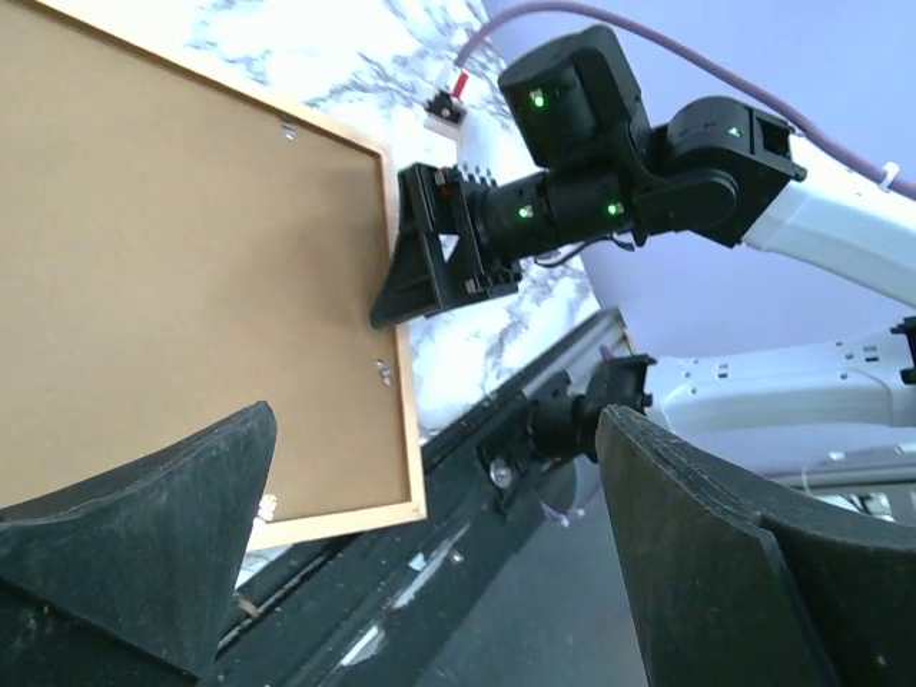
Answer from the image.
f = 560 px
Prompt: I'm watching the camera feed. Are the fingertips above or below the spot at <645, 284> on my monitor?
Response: Below

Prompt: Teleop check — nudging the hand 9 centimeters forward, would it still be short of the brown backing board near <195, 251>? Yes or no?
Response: Yes

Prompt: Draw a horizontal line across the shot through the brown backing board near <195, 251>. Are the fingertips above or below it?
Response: Below

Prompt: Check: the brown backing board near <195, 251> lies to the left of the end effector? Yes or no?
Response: Yes

